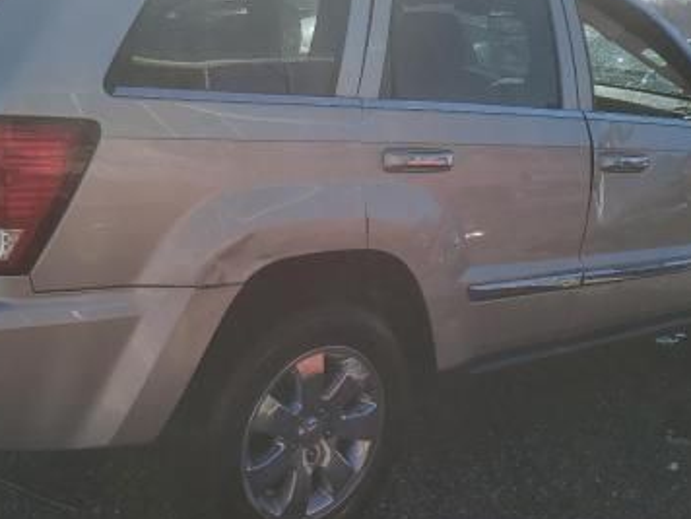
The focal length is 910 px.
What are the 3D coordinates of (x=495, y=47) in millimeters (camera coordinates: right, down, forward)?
(508, -720, 3132)

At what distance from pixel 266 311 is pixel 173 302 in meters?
0.34

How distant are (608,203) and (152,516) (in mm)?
1935

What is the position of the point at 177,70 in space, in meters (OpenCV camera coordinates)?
(-0.41, -0.46, 2.22)

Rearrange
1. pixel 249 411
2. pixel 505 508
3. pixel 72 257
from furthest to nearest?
pixel 505 508, pixel 249 411, pixel 72 257

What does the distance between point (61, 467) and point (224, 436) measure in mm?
614

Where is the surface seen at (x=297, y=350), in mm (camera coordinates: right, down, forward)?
(-133, 253, 2527)

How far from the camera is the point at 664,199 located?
12.0ft

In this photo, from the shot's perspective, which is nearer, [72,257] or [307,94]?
[72,257]

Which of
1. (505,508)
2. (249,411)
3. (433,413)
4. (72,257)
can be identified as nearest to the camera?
(72,257)

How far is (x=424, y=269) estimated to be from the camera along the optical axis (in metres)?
2.77

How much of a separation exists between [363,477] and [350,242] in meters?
0.80

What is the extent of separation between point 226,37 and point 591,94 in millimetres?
1526

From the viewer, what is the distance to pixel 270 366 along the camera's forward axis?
2.47m

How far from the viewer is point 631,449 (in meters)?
3.72

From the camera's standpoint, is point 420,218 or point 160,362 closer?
point 160,362

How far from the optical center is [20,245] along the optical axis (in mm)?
1994

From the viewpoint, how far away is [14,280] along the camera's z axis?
2.01m

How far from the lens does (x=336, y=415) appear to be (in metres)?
2.73

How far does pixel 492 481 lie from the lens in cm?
335

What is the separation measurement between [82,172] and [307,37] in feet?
2.84

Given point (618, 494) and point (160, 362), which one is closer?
point (160, 362)

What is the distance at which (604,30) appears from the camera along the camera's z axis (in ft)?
11.8
